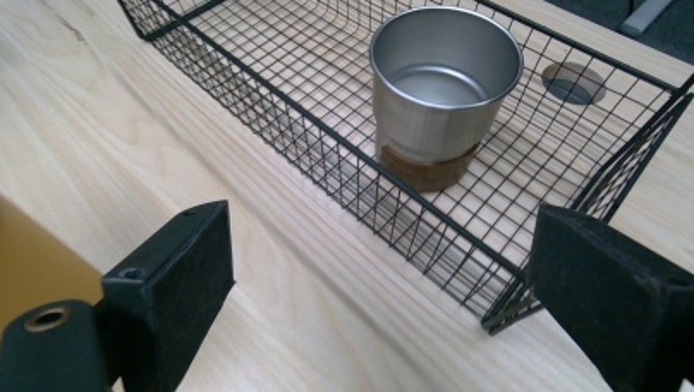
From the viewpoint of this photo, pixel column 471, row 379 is 19 cm away.
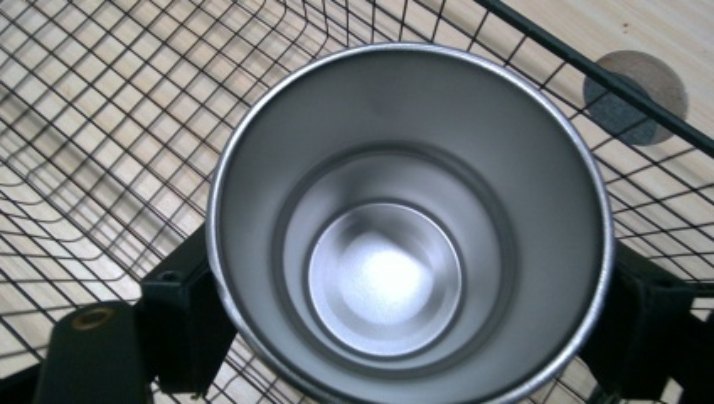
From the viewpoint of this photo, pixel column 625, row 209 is 16 cm away.
